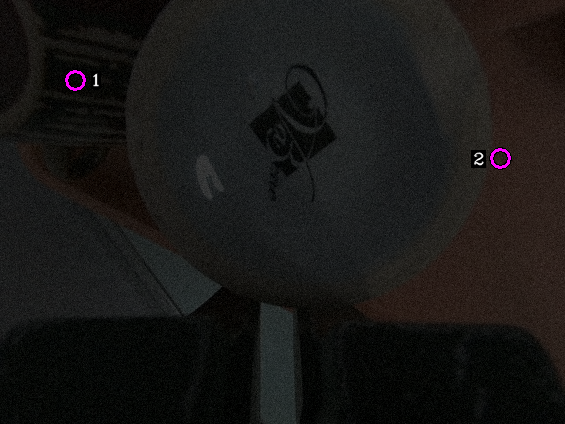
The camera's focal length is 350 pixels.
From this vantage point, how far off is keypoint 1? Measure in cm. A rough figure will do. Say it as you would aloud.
eight centimetres
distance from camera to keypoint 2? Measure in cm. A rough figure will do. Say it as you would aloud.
fifteen centimetres
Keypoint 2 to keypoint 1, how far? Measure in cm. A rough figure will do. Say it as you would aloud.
sixteen centimetres
